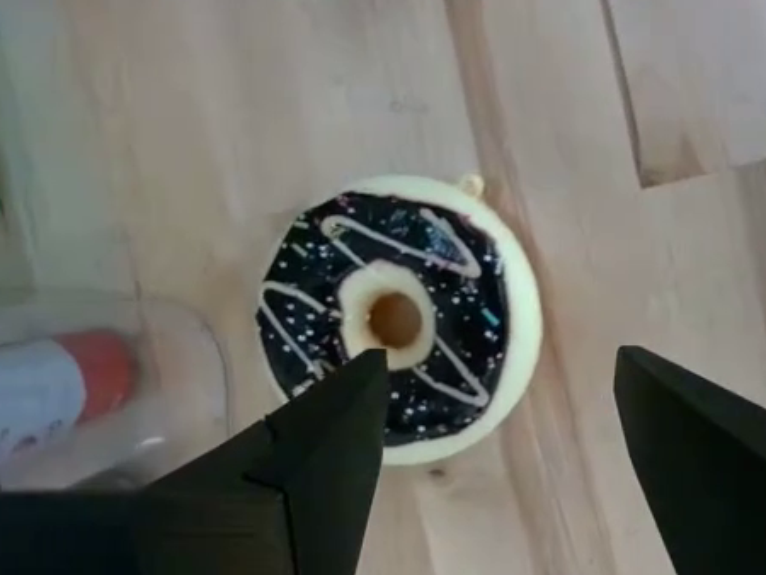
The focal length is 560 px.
Reading across the image the way English is read, which one comes later, the red-capped squeeze bottle seen at 9,397 or the donut?
the donut
Were this image turned on its side counterclockwise, would the red-capped squeeze bottle seen at 9,397 be shown above or below the donut?
below
